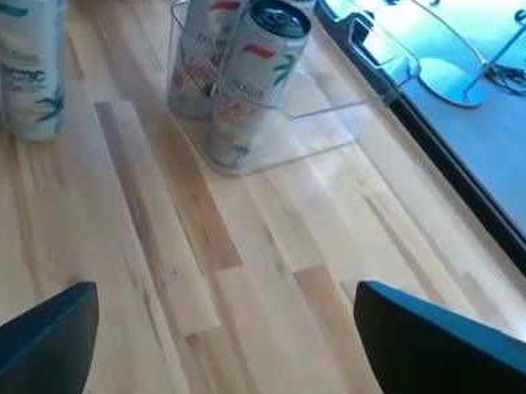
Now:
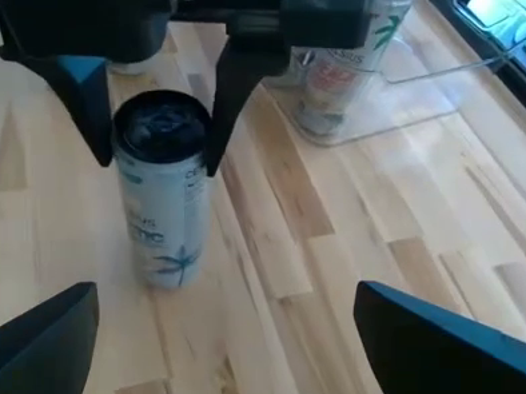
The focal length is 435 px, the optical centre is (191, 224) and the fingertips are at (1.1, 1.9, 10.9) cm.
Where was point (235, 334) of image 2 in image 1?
[139, 377]
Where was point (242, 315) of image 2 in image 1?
[147, 357]
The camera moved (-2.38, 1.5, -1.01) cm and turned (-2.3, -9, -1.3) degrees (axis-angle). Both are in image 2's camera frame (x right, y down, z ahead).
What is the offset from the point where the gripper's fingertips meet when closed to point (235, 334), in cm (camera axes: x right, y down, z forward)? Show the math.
Match in image 1: (139, 377)
Lens distortion: small
Corrected for the turn = (139, 377) rotated by (2.3, 9, 1.3) degrees = (205, 356)
Shift in x = 205 − 235 = -30 px
Pixels from centre = 205 − 191 = 14 px
Depth = (focal length × move right − pixels from centre × move ahead) / shift = (435 × (-2.38) − 14 × (-1.01)) / (-30) = (-1035.3 − (-14.14)) / (-30) = -1021.16 / (-30) = 34.0 cm
Right of the camera = (x − centre x) × depth / focal length = (235 − 191) × 34.0 / 435 = 3.4 cm
Down from the camera = (y − centre y) × depth / focal length = (334 − 224) × 34.0 / 435 = 8.6 cm
Offset = (right, down, depth) − fingertips = (3.4, 8.6, 34.0) − (1.1, 1.9, 10.9) = (2.3, 6.7, 23.1) cm
If I closed now, would that point be between the fingertips? no
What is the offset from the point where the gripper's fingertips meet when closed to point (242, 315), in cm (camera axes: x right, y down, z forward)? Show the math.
Match in image 1: (147, 357)
Lens distortion: small
Corrected for the turn = (147, 357) rotated by (2.3, 9, 1.3) degrees = (213, 337)
Shift in x = 213 − 242 = -29 px
Pixels from centre = 213 − 191 = 22 px
Depth = (focal length × move right − pixels from centre × move ahead) / shift = (435 × (-2.38) − 22 × (-1.01)) / (-29) = (-1035.3 − (-22.22)) / (-29) = -1013.08 / (-29) = 34.9 cm
Right of the camera = (x − centre x) × depth / focal length = (242 − 191) × 34.9 / 435 = 4.1 cm
Down from the camera = (y − centre y) × depth / focal length = (315 − 224) × 34.9 / 435 = 7.3 cm
Offset = (right, down, depth) − fingertips = (4.1, 7.3, 34.9) − (1.1, 1.9, 10.9) = (3.0, 5.4, 24.0) cm
If I closed now, would that point be between the fingertips? no
